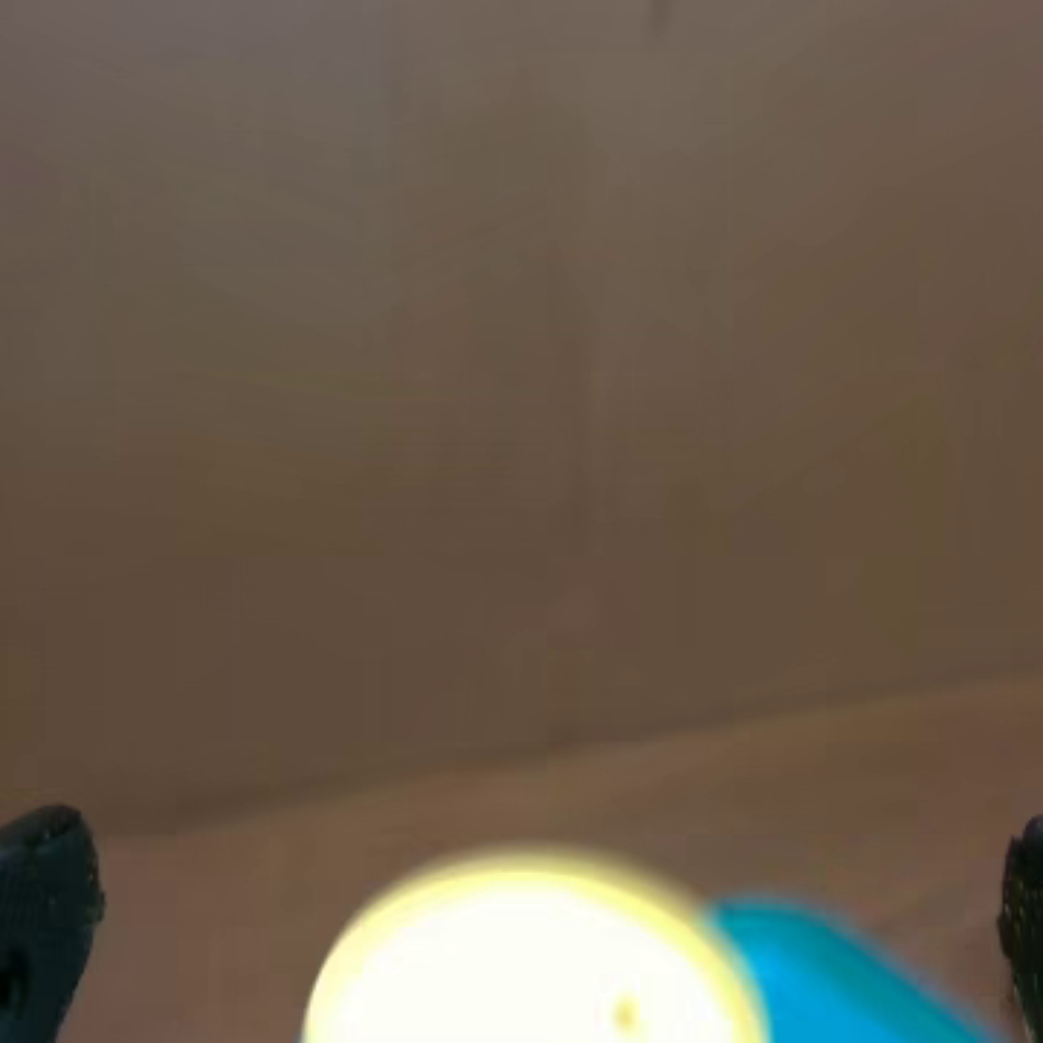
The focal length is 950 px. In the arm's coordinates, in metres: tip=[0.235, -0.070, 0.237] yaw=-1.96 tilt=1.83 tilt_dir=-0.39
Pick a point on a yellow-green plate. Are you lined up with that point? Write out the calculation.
Yellow-green plate: at (534, 957)
Where the gripper would land if lowered vertically: below the image
Error right in the image ≈ -0.005 m
Error up in the image ≈ 0.297 m
Image right, in the arm's axes = (cos(yaw), sin(yaw)) = (cos(-1.96), sin(-1.96)) = (-0.379, -0.925)
Image up, in the arm's axes = (-sin(yaw), cos(yaw)) = (0.925, -0.379)
Move = error right · image right + error up · image up = -0.005 · (-0.379, -0.925) + 0.297 · (0.925, -0.379) = (0.277, -0.108) m
Goal = tip + move = (0.235, -0.070) + (0.277, -0.108) = (0.512, -0.178) m
Length of the move = √(0.277² + (-0.108)²) = 0.297 m
Lined up (within 0.02 m)? 0.297 ≥ 0.02, so no
